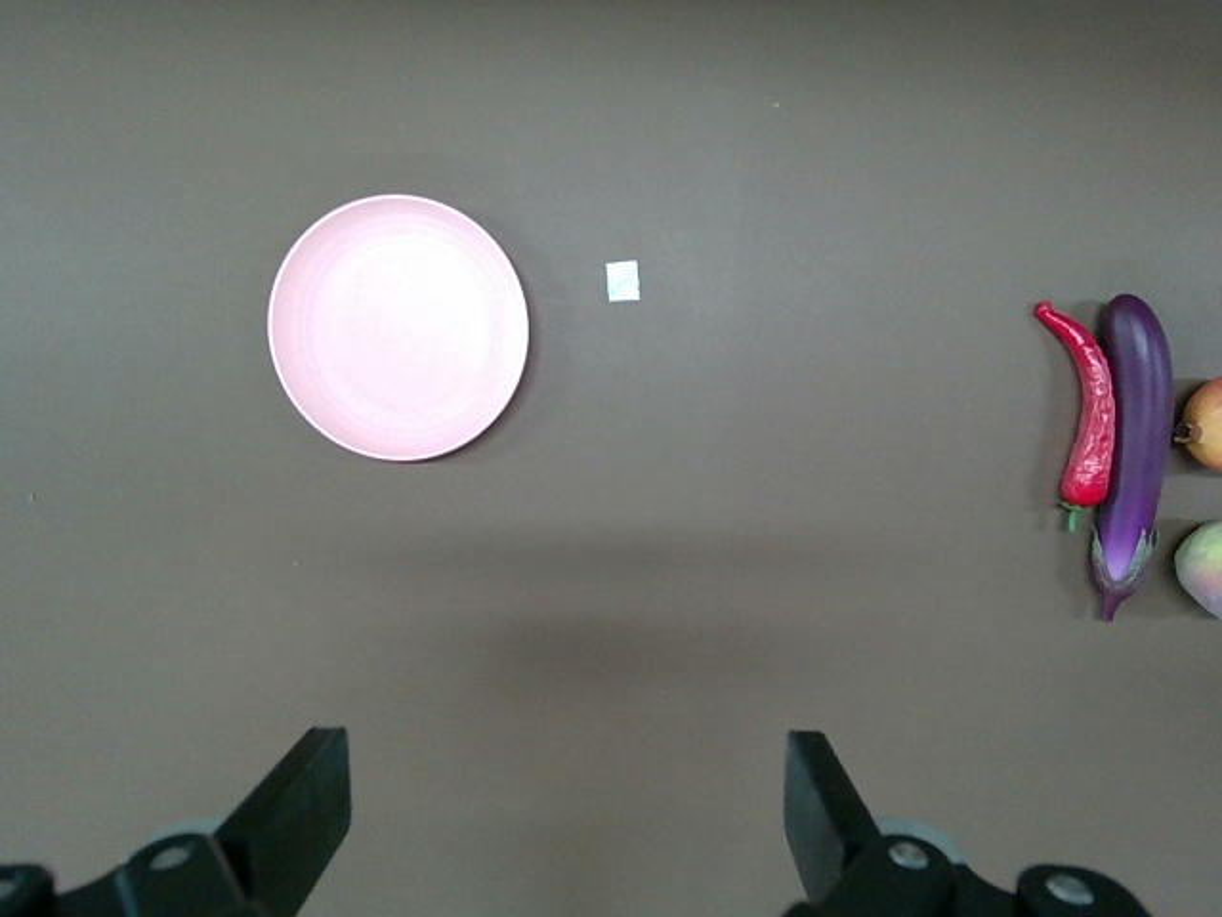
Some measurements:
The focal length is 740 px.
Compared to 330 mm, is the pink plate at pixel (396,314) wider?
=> no
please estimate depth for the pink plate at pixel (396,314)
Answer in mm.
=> 572
